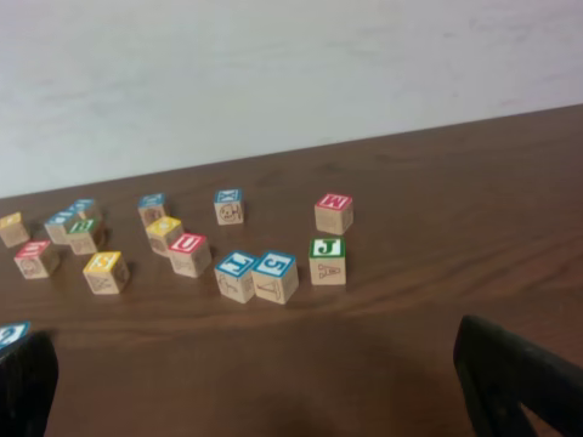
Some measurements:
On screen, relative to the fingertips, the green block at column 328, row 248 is higher.
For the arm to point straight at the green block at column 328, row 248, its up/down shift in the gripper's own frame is 9.7 centimeters down.
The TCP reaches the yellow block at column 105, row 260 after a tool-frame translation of 14.0 centimeters to the left, 12.9 centimeters down and 26.3 centimeters forward.
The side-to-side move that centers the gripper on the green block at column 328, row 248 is 7.1 centimeters to the right.
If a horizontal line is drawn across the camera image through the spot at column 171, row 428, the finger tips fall above it.
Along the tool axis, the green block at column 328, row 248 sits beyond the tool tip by 23.2 centimeters.
